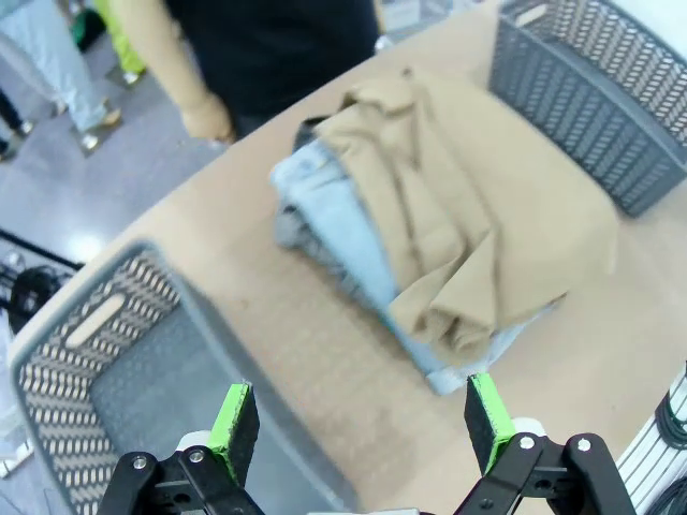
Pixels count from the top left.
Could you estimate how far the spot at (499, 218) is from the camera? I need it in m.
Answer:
0.274 meters.
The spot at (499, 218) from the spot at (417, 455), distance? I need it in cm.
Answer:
23.0 centimeters.
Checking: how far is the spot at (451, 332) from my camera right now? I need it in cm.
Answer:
29.0 centimeters.
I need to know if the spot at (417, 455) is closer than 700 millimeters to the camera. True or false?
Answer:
True.
